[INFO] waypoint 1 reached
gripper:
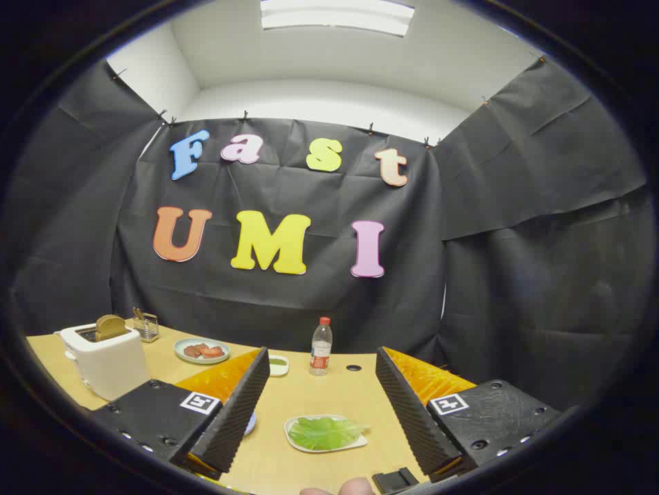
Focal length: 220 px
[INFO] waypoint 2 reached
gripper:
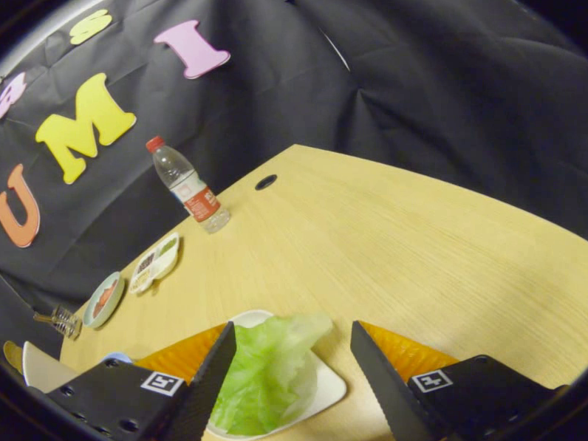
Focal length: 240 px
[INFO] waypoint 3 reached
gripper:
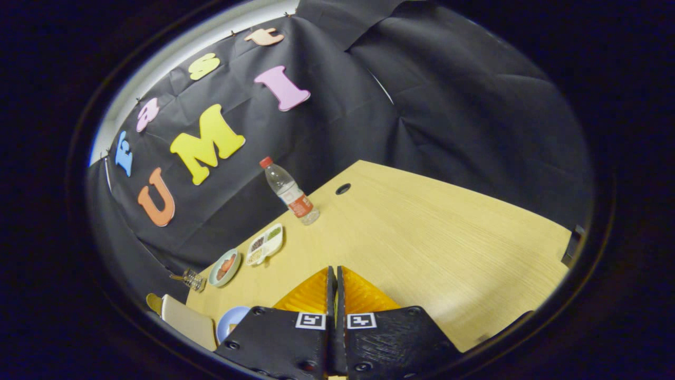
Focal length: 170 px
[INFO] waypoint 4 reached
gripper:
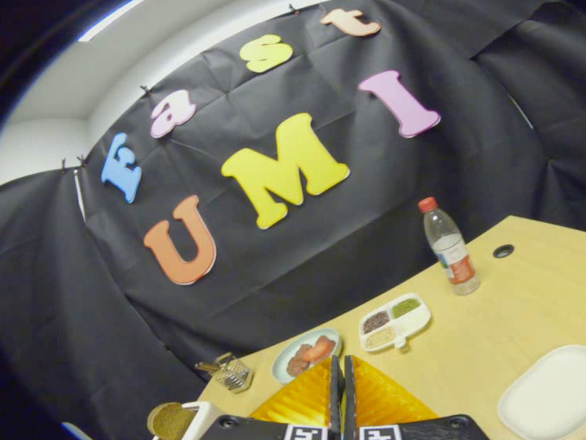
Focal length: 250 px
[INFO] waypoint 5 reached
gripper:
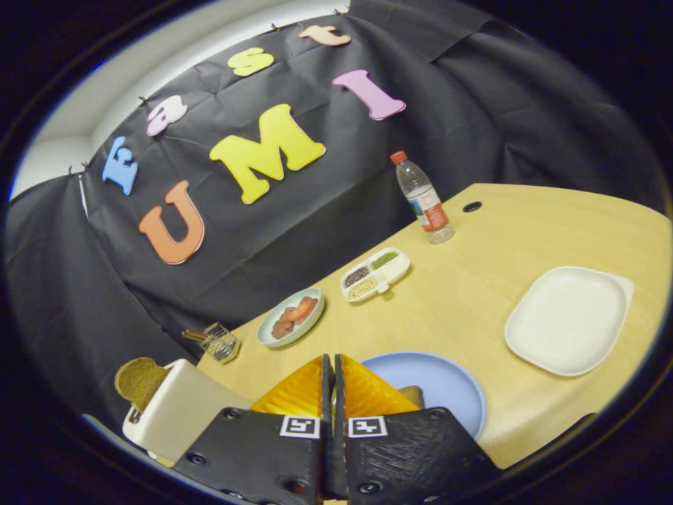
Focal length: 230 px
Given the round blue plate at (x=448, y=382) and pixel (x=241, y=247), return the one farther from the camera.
Pixel (x=241, y=247).
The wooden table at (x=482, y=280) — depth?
11.3 inches.
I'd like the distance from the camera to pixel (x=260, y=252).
30.4 inches.
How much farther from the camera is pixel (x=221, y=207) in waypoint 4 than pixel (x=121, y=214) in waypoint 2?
8.8 inches.
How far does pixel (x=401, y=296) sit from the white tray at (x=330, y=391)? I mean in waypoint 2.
4.0 inches.
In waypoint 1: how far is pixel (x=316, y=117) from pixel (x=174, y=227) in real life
43.9 inches.
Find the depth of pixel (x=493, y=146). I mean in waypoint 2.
16.2 inches.
